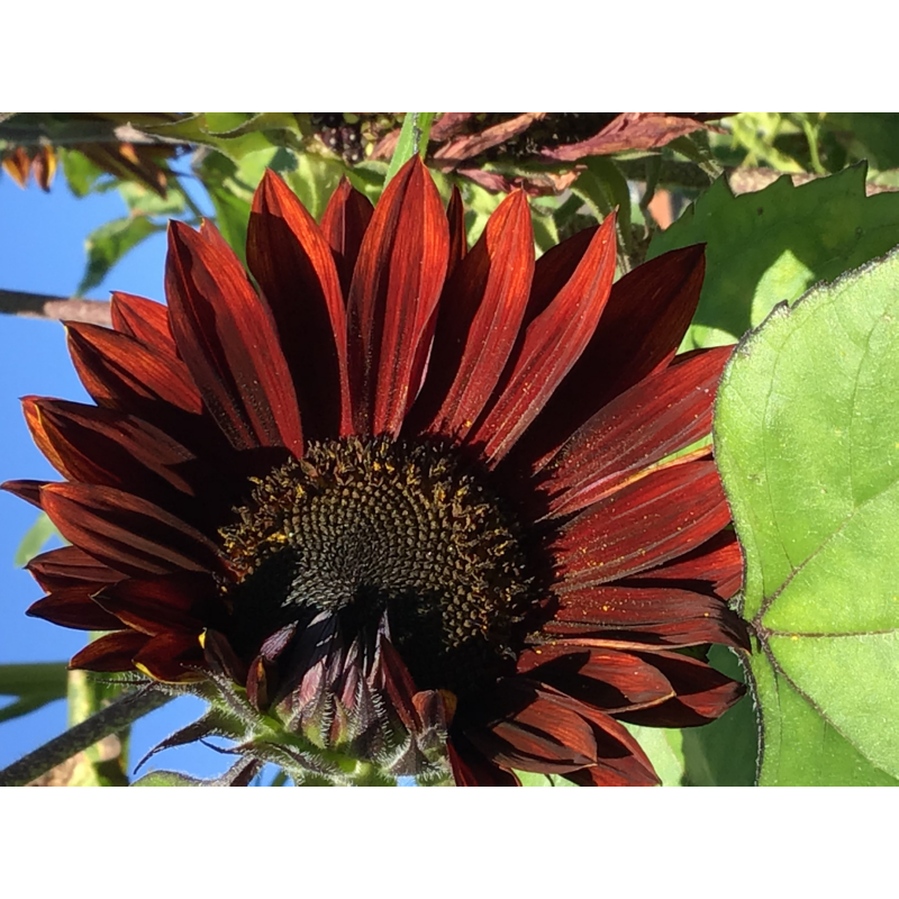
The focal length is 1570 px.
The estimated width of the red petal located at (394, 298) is 1.7 centimetres.
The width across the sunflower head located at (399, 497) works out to 14.1 centimetres.
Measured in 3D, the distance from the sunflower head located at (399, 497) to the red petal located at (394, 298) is 4.1 centimetres.
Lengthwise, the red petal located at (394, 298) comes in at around 5.6 centimetres.
